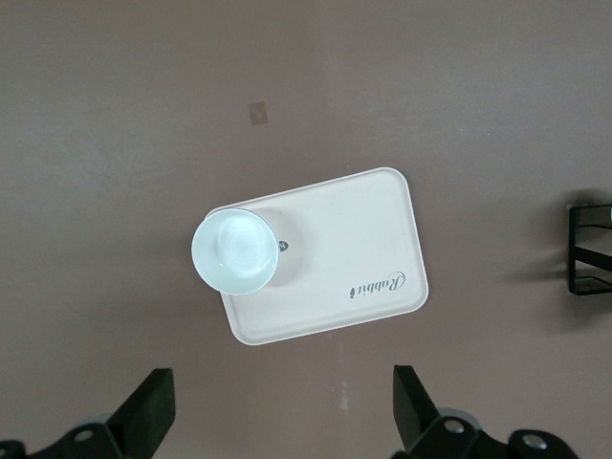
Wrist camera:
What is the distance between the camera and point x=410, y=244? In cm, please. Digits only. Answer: 54.3
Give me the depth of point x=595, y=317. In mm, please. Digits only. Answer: 553
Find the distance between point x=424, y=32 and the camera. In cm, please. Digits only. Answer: 49.7
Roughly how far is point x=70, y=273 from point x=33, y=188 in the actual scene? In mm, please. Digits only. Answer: 138
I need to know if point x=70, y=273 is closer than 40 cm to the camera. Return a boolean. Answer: false
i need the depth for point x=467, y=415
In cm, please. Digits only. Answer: 58.8
